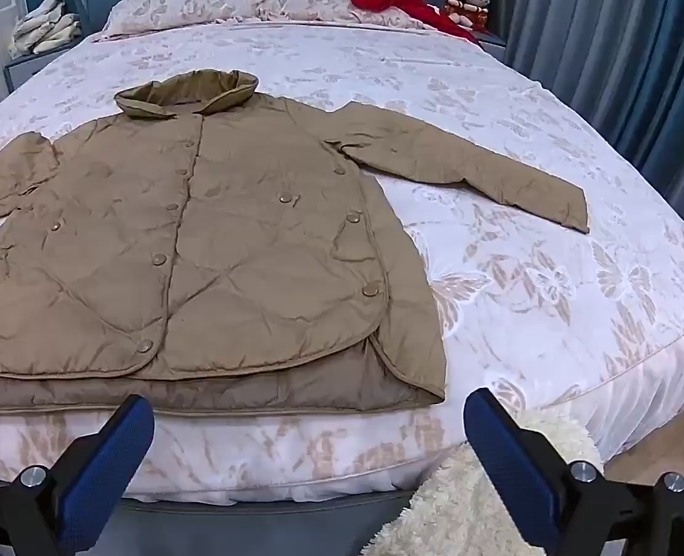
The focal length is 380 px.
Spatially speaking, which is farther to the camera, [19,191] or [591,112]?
[591,112]

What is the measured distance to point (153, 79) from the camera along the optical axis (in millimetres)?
740

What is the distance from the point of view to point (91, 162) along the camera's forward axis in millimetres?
439

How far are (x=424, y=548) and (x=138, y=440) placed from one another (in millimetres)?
198

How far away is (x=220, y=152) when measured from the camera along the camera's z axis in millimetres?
470

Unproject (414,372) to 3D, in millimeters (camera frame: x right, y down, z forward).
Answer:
(56, 72, 284)

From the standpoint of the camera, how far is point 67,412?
236 millimetres

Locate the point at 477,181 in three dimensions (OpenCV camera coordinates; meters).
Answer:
(0.193, -0.134, 0.502)

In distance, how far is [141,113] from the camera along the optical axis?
519 mm

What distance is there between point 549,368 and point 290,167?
0.364m

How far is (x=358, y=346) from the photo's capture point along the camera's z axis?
290 mm

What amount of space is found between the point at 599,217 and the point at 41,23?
2.298 m

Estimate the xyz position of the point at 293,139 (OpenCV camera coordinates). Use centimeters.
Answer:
(-6.5, -19.2, 50.3)

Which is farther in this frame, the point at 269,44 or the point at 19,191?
the point at 269,44

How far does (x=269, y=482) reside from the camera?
9.85 inches

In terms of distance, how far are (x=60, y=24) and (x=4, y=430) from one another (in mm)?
2027

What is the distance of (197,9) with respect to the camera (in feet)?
3.781

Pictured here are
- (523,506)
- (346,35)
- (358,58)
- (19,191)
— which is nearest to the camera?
(523,506)

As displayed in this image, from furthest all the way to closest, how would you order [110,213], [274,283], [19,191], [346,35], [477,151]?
[346,35] → [477,151] → [19,191] → [110,213] → [274,283]

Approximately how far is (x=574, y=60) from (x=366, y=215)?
1.623 m

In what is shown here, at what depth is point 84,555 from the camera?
0.609 ft

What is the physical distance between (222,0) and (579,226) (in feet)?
4.863

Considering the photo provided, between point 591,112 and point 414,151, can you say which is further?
point 591,112
